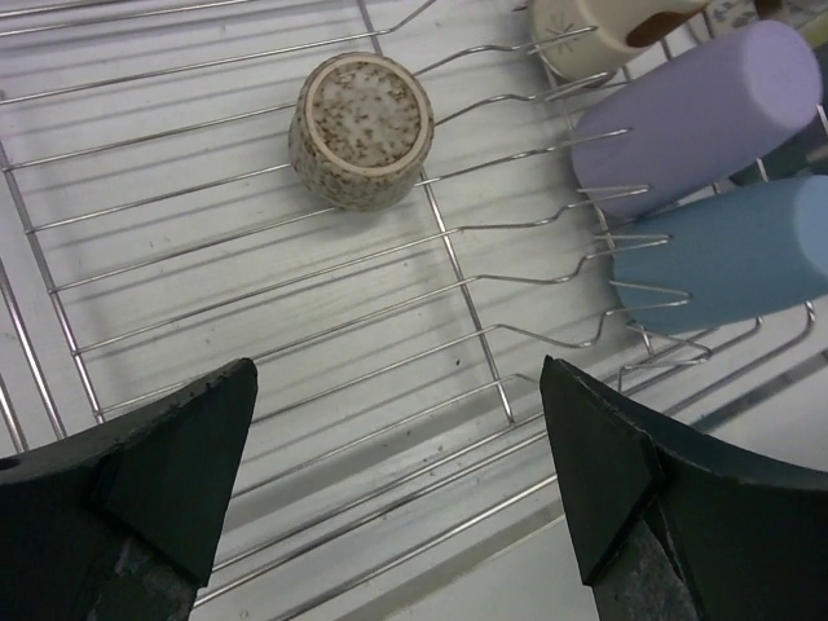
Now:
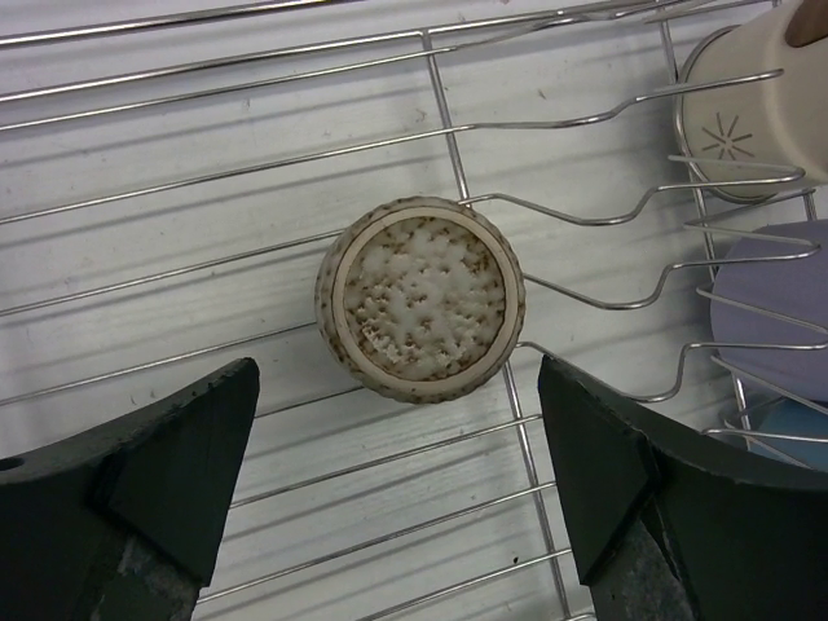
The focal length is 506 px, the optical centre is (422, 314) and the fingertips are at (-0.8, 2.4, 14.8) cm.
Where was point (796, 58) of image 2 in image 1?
out of view
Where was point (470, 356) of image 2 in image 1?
[400, 152]
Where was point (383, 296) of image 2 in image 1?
[338, 115]
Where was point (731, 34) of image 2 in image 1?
out of view
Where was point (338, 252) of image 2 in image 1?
[305, 85]
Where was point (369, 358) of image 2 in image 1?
[333, 152]
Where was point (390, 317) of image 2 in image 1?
[344, 129]
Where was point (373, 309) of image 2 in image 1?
[332, 124]
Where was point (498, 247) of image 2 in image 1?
[411, 81]
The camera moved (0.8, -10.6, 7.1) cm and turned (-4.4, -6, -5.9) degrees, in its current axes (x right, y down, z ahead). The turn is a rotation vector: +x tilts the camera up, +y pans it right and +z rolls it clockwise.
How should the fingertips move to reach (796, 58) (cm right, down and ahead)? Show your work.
Match in image 1: out of view, so can't triangulate
Depth: about 17.0 cm
Right of the camera: about 12.7 cm
Down from the camera: about -8.7 cm
From the fingertips = (right, down, depth) - fingertips = (12.7, -8.7, 17.0) - (-0.8, 2.4, 14.8) = (13.5, -11.1, 2.2) cm
Would the fingertips close on that exact spot? no
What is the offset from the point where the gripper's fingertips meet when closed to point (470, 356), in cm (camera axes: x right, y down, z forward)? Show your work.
Match in image 1: (400, 152)
Lens distortion: small
With the camera's turn undone = (400, 152) rotated by (4.4, 6, 5.9) degrees = (472, 109)
Shift in y = 109 - 356 = -247 px
Pixels from centre = 109 - 314 = -205 px
Depth = (focal length * move down - pixels from centre * move ahead) / shift = (506 * (-10.6) - (-205) * 7.1) / (-247) = (-5363.6 - (-1455.5)) / (-247) = -3908.1 / (-247) = 15.8 cm
Right of the camera = (x - centre x) * depth / focal length = (470 - 422) * 15.8 / 506 = 1.5 cm
Down from the camera = (y - centre y) * depth / focal length = (356 - 314) * 15.8 / 506 = 1.3 cm
From the fingertips = (right, down, depth) - fingertips = (1.5, 1.3, 15.8) - (-0.8, 2.4, 14.8) = (2.3, -1.1, 1.0) cm
Would the fingertips close on that exact spot? maybe
